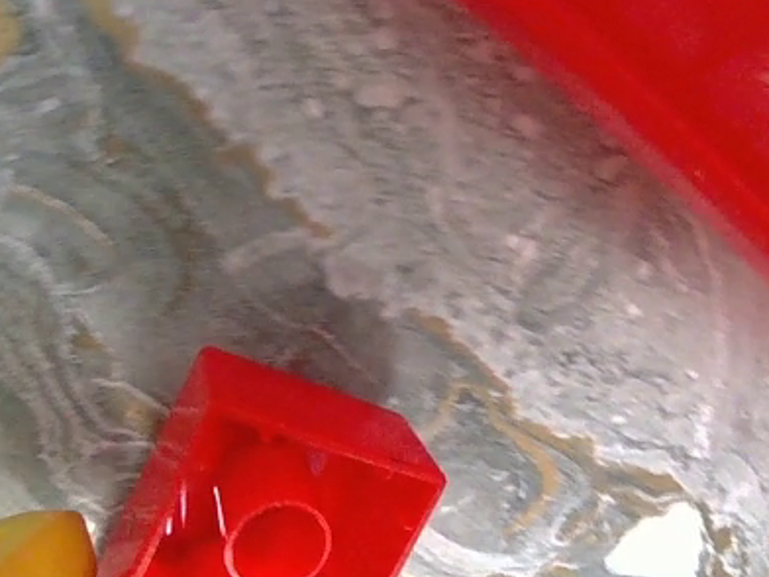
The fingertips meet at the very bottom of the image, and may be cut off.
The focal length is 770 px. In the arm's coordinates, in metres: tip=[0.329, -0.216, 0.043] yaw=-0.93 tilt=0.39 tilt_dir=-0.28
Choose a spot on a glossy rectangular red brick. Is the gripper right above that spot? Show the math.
Glossy rectangular red brick: at (254, 546)
Going straight down, the gripper lands at: (407, 513)
Offset right in the image ≈ -0.020 m
Offset up in the image ≈ -0.001 m
Image right, in the arm's axes = (cos(yaw), sin(yaw)) = (cos(-0.93), sin(-0.93)) = (0.598, -0.802)
Image up, in the arm's axes = (-sin(yaw), cos(yaw)) = (0.802, 0.598)
Move = offset right × image right + offset up × image up = -0.020 × (0.598, -0.802) + (-0.001) × (0.802, 0.598) = (-0.013, 0.015) m
New position = tip + move = (0.329, -0.216) + (-0.013, 0.015) = (0.316, -0.201) m
Distance to move = √((-0.013)² + 0.015²) = 0.01985 m
Lined up (within 0.02 m)? 0.01985 < 0.02, so yes
